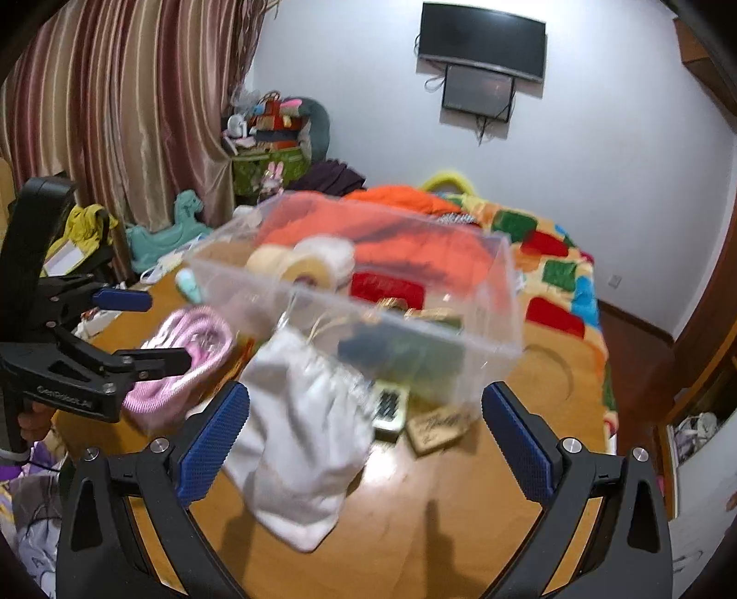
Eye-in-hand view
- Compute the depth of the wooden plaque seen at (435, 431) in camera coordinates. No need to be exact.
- roughly 7 in
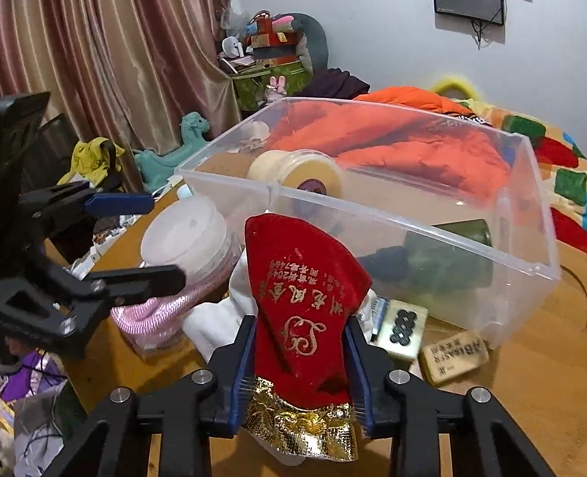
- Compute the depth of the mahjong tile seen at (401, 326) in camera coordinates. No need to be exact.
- roughly 6 in
